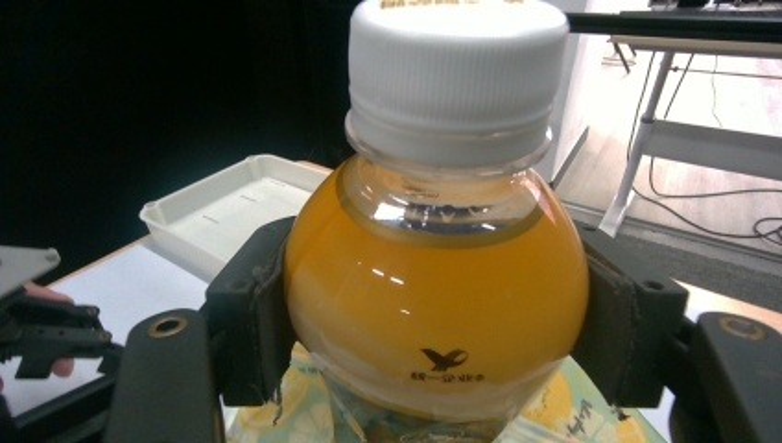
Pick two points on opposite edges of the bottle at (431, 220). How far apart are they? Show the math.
True size ≈ 5.5 cm
Endpoints: (297, 220), (570, 220)
Size in pixels = 570 − 297 = 273 px
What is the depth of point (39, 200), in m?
1.025
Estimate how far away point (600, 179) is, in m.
1.866
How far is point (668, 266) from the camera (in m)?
1.363
